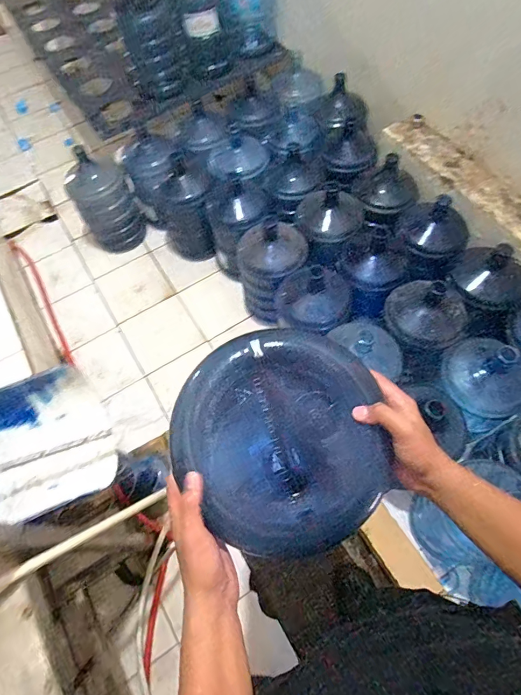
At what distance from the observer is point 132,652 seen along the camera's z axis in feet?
4.05

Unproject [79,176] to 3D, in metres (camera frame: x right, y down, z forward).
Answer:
(-0.788, -0.746, 1.795)

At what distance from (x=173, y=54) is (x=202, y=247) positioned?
101.5 cm

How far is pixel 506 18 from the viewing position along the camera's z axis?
3.866 feet

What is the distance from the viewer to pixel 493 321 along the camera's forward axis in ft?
4.36

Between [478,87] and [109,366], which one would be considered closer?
[478,87]

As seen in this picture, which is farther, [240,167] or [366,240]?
[240,167]

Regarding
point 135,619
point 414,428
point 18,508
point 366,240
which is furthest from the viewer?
point 366,240

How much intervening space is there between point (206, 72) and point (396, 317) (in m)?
1.65

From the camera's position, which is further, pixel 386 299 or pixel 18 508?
pixel 386 299

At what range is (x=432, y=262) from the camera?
57.22 inches

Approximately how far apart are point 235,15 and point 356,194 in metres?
1.12

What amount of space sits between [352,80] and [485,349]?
1354mm

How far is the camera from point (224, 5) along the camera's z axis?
74.01 inches

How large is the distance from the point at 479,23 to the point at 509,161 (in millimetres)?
430

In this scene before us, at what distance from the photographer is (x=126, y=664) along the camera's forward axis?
3.976ft

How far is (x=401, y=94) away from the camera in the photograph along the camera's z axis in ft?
5.62

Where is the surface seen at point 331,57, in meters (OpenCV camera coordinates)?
(0.317, -1.289, 1.829)

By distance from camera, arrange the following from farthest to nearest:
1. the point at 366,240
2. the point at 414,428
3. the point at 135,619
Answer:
the point at 366,240 > the point at 135,619 > the point at 414,428

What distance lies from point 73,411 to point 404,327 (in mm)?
992

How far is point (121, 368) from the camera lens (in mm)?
1733

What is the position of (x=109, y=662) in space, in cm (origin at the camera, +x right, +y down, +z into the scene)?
(-43.5, 90.6, 118.4)

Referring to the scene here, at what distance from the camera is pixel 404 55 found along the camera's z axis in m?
1.60
